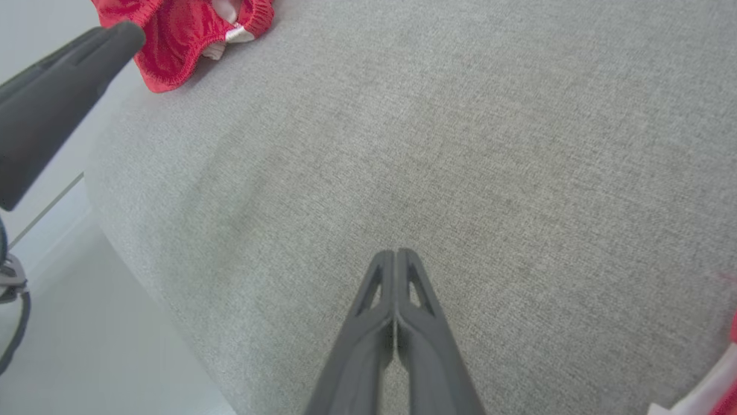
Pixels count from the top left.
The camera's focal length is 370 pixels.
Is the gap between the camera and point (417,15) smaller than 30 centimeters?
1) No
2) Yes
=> 2
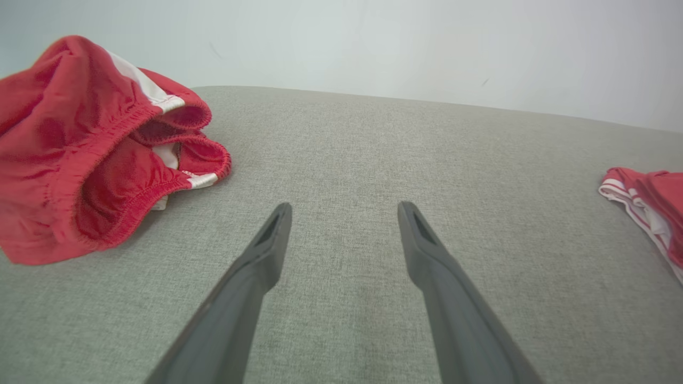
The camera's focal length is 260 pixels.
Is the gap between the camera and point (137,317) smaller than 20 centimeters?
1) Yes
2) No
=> 1
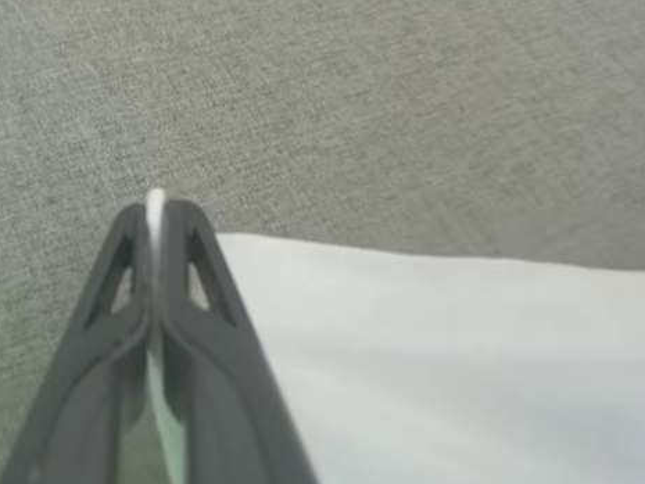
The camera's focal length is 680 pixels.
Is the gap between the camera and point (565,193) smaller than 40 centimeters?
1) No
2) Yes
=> 2
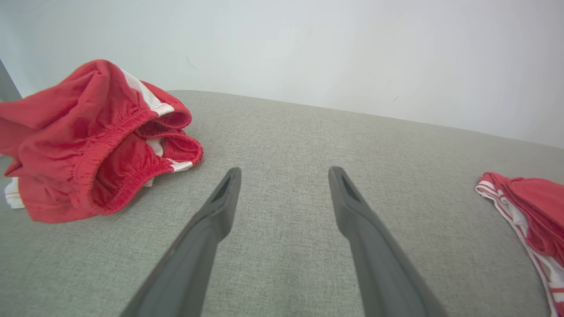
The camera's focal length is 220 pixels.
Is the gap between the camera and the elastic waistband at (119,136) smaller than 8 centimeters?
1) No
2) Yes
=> 1
